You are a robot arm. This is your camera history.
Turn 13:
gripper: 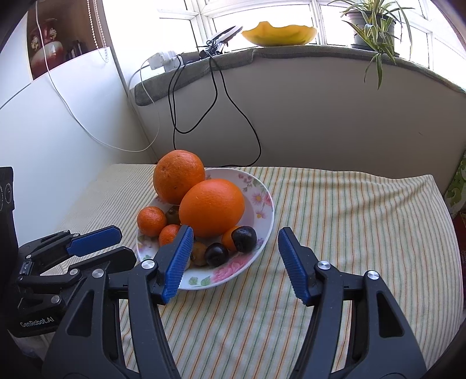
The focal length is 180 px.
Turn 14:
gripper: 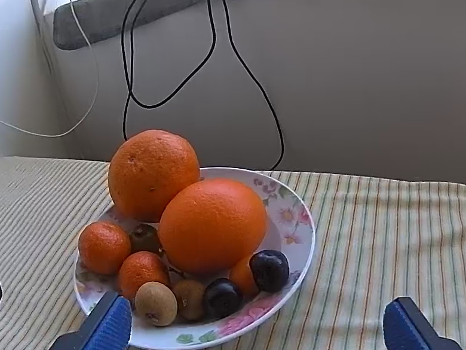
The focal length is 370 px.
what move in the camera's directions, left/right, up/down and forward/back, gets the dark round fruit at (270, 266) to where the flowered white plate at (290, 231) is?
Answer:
1.6 centimeters to the right; 1.7 centimeters up; 4.7 centimeters forward
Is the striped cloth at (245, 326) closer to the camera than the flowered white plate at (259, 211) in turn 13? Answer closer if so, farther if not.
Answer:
closer
